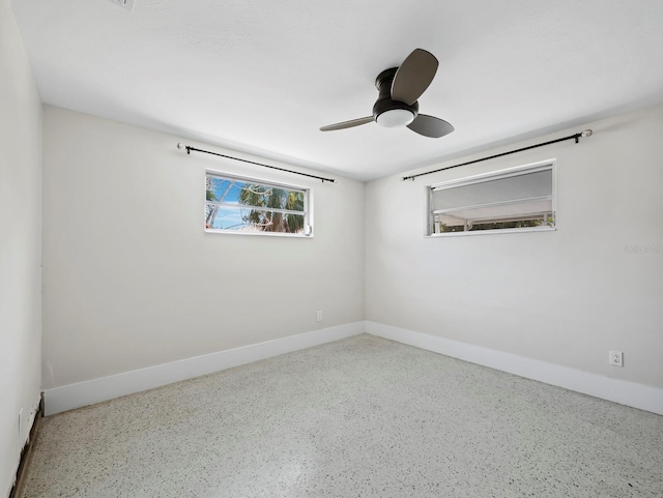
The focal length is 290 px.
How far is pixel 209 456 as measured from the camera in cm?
173

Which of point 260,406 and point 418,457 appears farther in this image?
point 260,406

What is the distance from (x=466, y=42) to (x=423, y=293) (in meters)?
2.82

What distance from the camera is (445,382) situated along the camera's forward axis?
8.97 ft

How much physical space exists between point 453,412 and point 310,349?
75.5 inches

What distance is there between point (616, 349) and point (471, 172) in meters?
2.08

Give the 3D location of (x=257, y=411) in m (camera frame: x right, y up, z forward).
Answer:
(-0.56, -1.24, 2.23)

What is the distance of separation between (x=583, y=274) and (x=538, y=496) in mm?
1939

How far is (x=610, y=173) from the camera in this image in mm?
2451

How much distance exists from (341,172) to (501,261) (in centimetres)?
228

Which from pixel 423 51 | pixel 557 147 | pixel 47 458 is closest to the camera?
pixel 423 51

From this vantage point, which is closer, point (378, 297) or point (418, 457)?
point (418, 457)

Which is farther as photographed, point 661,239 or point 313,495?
point 661,239

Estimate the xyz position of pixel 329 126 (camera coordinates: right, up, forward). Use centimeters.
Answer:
(-1, 88, 210)

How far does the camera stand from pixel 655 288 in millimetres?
2262

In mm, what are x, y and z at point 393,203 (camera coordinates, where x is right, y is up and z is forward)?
(879, 650, 4172)

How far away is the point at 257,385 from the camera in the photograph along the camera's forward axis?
2.67m

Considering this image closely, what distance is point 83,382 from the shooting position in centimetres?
232

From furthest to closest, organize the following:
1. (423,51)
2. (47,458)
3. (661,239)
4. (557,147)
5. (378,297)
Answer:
1. (378,297)
2. (557,147)
3. (661,239)
4. (47,458)
5. (423,51)

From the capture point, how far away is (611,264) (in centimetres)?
245

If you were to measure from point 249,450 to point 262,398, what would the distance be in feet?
2.20

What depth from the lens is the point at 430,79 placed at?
61.7 inches

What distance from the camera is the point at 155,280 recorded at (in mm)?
2699
